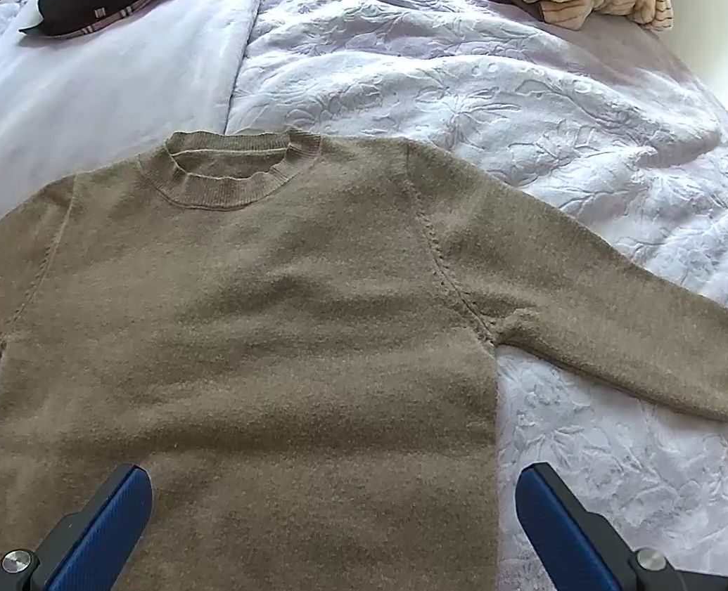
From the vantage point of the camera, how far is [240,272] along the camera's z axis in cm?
31.9

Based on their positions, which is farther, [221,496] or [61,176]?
[61,176]

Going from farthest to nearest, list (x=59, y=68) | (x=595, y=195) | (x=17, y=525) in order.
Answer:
1. (x=59, y=68)
2. (x=595, y=195)
3. (x=17, y=525)

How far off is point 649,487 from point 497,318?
0.594 ft

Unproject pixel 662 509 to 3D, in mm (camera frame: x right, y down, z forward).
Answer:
(234, 154, 242)

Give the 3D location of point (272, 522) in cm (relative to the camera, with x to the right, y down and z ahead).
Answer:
(-5.7, 14.3, 24.2)

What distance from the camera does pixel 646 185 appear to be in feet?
1.20

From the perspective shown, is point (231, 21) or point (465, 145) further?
point (231, 21)

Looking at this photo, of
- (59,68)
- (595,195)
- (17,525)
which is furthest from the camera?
(59,68)

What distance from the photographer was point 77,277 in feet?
1.03

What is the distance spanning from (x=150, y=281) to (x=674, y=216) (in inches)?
19.37

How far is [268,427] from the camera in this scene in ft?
0.89

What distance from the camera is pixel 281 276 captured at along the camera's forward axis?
1.049ft

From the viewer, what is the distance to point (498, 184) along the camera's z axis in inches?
14.03

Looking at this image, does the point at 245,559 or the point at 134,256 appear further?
the point at 134,256

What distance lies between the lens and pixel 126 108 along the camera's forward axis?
15.91 inches

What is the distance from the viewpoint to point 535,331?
0.30m

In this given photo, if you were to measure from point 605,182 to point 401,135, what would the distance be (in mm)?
202

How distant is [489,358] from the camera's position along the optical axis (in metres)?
0.29

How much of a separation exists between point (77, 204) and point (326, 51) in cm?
32.6

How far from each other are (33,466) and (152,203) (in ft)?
0.81

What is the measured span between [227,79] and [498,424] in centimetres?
43.5

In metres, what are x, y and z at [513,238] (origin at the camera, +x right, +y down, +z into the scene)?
(0.123, -0.048, 0.339)
